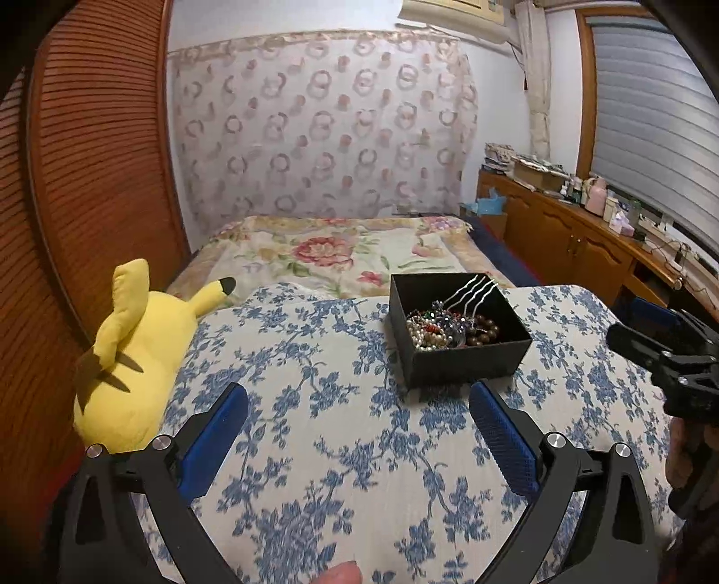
- Where in the image do you see a black box, and how far from the camera (in cm)?
= 458,335, 30 cm
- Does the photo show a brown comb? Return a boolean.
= false
- I need to know: is the yellow plush toy over 88 cm from the camera? Return a boolean.
= false
- Please tell me the depth of pixel 360,499 as seen from the camera. In cm, please. A rough figure will do.
= 18
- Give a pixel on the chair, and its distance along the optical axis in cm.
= not in the image
